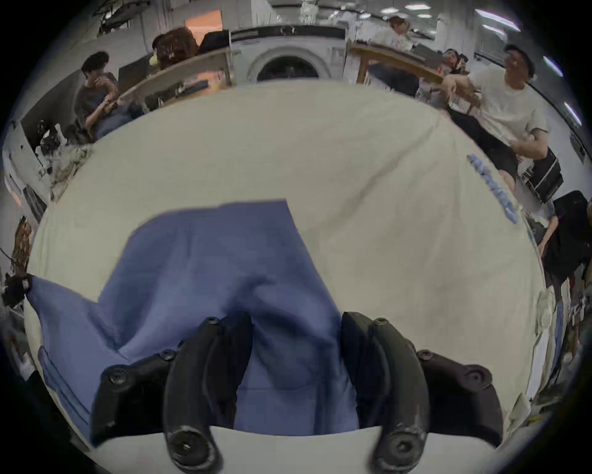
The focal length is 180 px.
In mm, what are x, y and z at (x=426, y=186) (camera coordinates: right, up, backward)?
(161, 62, -171)

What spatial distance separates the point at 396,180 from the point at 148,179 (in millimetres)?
330

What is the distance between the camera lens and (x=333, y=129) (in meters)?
0.225

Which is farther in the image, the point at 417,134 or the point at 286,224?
the point at 417,134

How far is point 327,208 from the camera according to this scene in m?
0.152

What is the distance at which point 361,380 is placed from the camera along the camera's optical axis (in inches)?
2.56

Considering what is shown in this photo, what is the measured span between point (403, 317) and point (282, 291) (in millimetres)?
92

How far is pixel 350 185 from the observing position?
0.166m

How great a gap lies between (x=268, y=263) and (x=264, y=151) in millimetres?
144

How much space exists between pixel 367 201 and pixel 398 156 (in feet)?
0.366

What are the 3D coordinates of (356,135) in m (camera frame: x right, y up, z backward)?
(0.089, 0.149, -0.219)

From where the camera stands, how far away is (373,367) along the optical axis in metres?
0.060

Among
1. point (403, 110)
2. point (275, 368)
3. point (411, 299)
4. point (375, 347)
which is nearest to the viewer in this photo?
point (375, 347)

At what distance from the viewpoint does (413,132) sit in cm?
24.4

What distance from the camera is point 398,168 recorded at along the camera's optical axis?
183 millimetres

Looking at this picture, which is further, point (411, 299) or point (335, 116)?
point (335, 116)

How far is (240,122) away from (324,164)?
0.587ft

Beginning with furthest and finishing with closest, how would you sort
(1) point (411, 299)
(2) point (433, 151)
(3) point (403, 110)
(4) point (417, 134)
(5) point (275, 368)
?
(3) point (403, 110) > (4) point (417, 134) > (2) point (433, 151) > (1) point (411, 299) > (5) point (275, 368)

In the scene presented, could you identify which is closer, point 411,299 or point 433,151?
point 411,299

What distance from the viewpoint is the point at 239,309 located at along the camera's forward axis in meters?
0.112

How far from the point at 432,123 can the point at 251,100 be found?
45.7 cm

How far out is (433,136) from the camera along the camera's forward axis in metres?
0.253

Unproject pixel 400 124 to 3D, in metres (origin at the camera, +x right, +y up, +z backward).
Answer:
(0.208, 0.223, -0.259)
